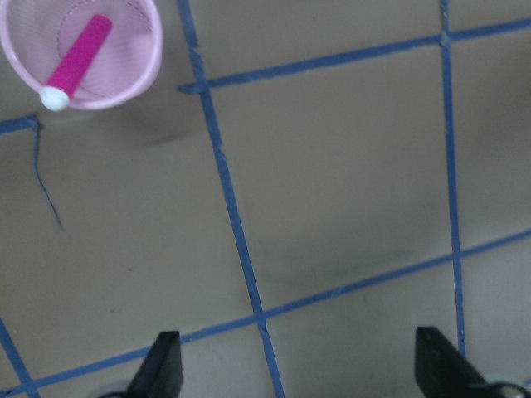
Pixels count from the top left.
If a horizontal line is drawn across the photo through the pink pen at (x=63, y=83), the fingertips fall below it.
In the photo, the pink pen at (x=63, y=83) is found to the left of the gripper.
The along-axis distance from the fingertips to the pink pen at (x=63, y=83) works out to 8 centimeters.
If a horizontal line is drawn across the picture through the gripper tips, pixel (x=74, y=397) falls below it.
